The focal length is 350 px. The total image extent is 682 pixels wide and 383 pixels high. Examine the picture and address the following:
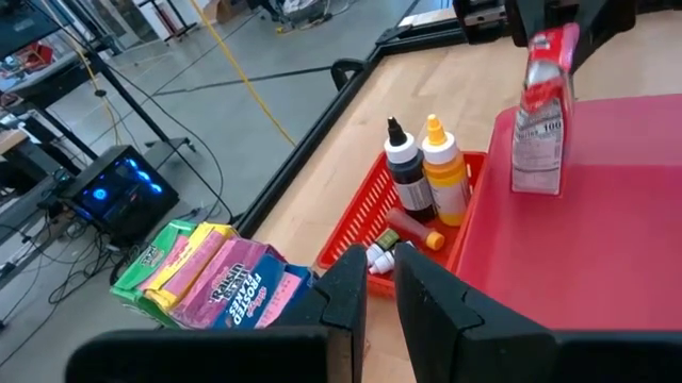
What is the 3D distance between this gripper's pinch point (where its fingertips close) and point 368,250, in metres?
0.23

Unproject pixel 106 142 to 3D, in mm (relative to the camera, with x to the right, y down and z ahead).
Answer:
(-2129, -472, 3060)

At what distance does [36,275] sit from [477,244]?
3174 millimetres

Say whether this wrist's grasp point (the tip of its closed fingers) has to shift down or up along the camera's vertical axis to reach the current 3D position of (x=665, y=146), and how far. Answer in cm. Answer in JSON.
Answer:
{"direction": "up", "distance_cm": 6.1}

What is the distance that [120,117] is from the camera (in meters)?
3.47

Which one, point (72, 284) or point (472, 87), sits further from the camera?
point (72, 284)

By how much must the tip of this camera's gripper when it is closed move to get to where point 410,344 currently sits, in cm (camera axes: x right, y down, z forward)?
(0.6, 1.8, -2.4)

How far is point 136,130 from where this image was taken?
3.37 meters

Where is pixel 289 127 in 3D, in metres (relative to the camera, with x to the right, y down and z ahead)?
(-0.407, -0.505, 2.576)

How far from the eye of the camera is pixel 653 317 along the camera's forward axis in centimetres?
22.5

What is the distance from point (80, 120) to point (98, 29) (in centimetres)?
133.2

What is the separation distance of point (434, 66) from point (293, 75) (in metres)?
2.96

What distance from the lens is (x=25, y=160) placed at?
2.05 meters

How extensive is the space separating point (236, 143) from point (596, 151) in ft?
8.73

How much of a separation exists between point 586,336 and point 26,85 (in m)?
2.89

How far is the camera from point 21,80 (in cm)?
215.3

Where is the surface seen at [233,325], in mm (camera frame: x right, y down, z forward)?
(-65, 77, 202)

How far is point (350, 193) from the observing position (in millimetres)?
434

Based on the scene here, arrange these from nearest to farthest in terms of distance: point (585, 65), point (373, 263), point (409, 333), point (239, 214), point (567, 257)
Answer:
point (409, 333), point (567, 257), point (373, 263), point (585, 65), point (239, 214)

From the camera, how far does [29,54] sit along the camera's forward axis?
2.24 metres

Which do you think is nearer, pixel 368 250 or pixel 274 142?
pixel 368 250

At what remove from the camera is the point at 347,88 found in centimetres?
60.8

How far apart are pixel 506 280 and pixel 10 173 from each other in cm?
290.1

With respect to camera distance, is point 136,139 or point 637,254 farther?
point 136,139

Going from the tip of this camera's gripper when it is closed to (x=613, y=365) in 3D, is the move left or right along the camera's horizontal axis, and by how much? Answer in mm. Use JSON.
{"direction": "right", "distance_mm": 18}

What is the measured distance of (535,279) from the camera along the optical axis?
27.2cm

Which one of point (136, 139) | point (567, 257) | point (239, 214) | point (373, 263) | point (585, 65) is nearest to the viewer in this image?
point (567, 257)
